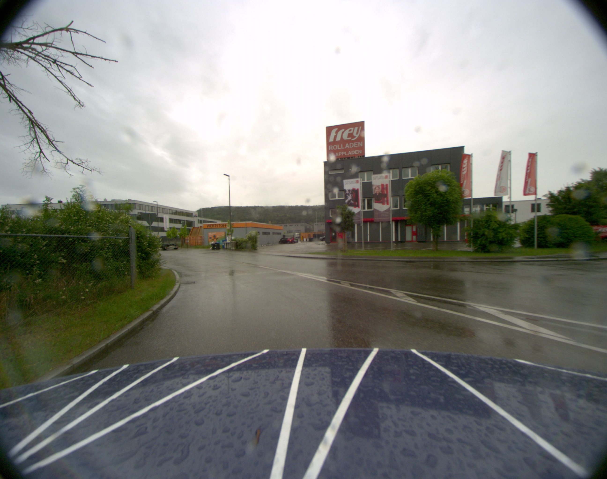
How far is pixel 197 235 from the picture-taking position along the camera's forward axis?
54134mm

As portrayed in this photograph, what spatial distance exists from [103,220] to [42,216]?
1.33m

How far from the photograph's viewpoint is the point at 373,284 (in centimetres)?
727

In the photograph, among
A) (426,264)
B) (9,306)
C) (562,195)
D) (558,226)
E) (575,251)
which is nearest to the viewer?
(9,306)

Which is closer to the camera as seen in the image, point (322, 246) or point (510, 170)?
point (510, 170)

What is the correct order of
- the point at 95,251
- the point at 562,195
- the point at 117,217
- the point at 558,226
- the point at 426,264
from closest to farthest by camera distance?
the point at 95,251 < the point at 117,217 < the point at 426,264 < the point at 558,226 < the point at 562,195

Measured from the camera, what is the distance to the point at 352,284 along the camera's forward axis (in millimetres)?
7550

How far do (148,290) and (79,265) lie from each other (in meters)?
1.88

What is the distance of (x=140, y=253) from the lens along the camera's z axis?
8698 millimetres

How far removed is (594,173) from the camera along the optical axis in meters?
34.2

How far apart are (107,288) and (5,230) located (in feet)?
7.85

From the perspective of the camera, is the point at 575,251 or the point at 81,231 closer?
the point at 81,231

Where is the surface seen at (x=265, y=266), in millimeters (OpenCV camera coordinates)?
(-2378, 1500, 12902)

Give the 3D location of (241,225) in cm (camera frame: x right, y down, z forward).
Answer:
(-1204, -310, 4045)

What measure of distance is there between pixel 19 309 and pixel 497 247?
2076 cm

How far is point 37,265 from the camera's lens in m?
4.68

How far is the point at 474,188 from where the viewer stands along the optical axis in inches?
592

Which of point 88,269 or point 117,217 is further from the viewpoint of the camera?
point 117,217

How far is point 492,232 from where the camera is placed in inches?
558

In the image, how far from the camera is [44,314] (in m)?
4.35

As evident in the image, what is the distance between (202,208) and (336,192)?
93.3 ft

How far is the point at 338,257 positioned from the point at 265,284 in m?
7.97

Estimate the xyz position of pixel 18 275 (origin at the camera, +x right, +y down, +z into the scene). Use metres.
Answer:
(-5.90, 0.69, 4.39)
